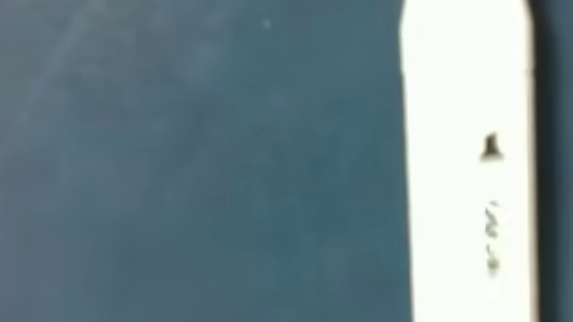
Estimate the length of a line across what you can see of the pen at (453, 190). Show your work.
True size ≈ 1.5 cm
Endpoints: (407, 192), (535, 188)
Size in the image = √((535 - 407)² + (192 - 188)²) = 128 px
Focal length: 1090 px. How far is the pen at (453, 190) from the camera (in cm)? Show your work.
Depth = focal length × true size / size in the image = 1090 × 1.5 / 128 = 12.8 cm
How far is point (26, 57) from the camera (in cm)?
14.6
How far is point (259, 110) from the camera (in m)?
0.146
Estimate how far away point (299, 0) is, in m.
0.142
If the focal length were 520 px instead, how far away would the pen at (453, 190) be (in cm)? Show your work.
Depth = focal length × true size / size in the image = 520 × 1.5 / 128 = 6.1 cm
